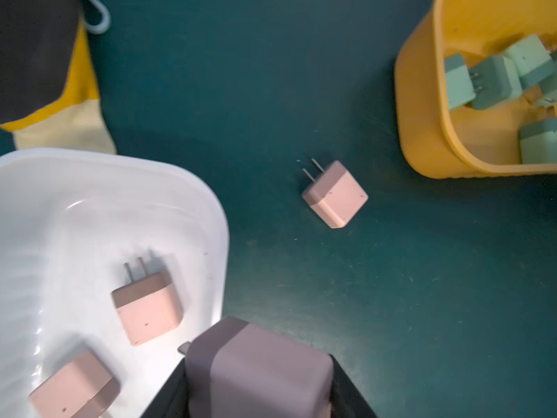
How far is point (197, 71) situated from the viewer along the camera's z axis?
221mm

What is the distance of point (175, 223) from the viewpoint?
0.201 meters

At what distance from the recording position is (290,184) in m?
0.231

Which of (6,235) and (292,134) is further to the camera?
(292,134)

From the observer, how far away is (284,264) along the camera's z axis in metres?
0.224

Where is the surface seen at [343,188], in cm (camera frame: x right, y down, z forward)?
(5.7, -1.6, 21.5)

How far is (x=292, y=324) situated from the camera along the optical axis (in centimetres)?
22.1

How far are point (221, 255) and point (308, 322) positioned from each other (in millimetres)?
126

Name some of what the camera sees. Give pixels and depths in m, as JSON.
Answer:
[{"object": "yellow bin", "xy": [422, 120], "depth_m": 0.217}]

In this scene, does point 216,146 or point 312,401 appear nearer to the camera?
point 312,401

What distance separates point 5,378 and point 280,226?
0.781ft

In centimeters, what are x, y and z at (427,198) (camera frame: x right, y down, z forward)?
(15.5, -1.0, 26.2)

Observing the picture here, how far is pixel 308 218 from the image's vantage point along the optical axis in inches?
9.14

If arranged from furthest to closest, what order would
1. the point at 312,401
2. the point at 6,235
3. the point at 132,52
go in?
the point at 132,52
the point at 6,235
the point at 312,401

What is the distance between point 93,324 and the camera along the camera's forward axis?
0.592ft

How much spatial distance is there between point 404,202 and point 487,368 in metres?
0.190

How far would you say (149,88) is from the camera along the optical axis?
0.210 m

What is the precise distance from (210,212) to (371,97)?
0.206 meters
